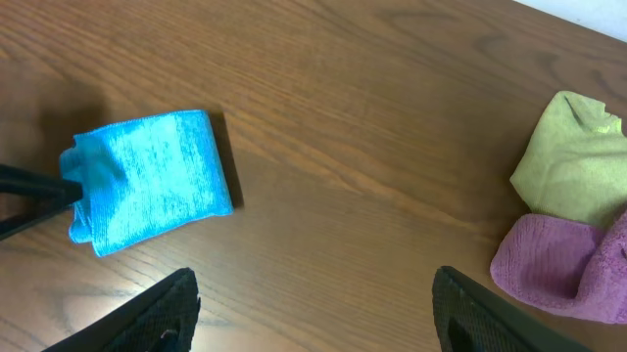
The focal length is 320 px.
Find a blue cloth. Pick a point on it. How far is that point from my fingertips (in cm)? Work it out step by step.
Where the fingertips would meet: at (309, 291), depth ≈ 9.5 cm
Blue cloth: at (142, 162), depth ≈ 31.8 cm
Forward = object depth - fingertip depth = 31.8 - 9.5 = 22.3 cm
Right of the fingertips ≈ -16.9 cm
Down from the fingertips ≈ -4.7 cm
Straight-line distance = √(forward² + right² + down²) = √(22.3² + (-16.9)² + (-4.7)²) = 28.4 cm
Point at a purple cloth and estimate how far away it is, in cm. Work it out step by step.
Location: (558, 268)
Opposite edges: (558, 219), (558, 314)
Size in the image = 314 - 219 = 95 px
Physical size ≈ 10.0 cm
Distance from the camera = focal length × physical size / size in the image = 320 × 10.0 / 95 = 33.7 cm
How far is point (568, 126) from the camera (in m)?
0.397
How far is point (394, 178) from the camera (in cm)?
37.9
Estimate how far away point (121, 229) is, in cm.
30.5
